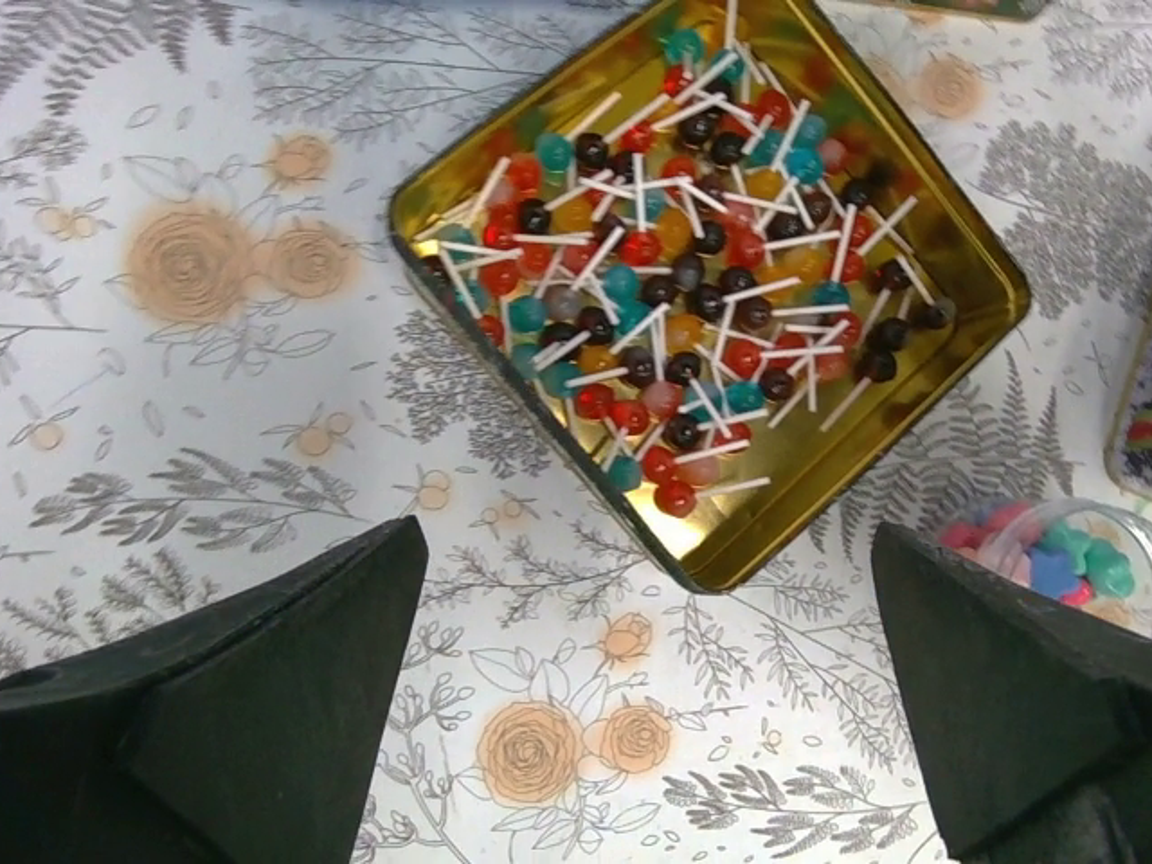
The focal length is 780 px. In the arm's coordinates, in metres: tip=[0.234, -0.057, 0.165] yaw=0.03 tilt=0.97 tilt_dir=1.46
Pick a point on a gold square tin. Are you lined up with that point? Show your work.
Gold square tin: at (710, 548)
Where the gripper would land, going straight down: (569, 520)
Error right in the image ≈ 0.055 m
Error up in the image ≈ -0.011 m
Image right, in the arm's axes = (cos(yaw), sin(yaw)) = (cos(0.03), sin(0.03)) = (1.000, 0.030)
Image up, in the arm's axes = (-sin(yaw), cos(yaw)) = (-0.030, 1.000)
Move = error right × image right + error up × image up = 0.055 × (1.000, 0.030) + (-0.011) × (-0.030, 1.000) = (0.055, -0.009) m
New position = tip + move = (0.234, -0.057) + (0.055, -0.009) = (0.289, -0.066) m
Distance to move = √(0.055² + (-0.009)²) = 0.056 m
Lined up (within 0.02 m)? 0.056 ≥ 0.02, so no
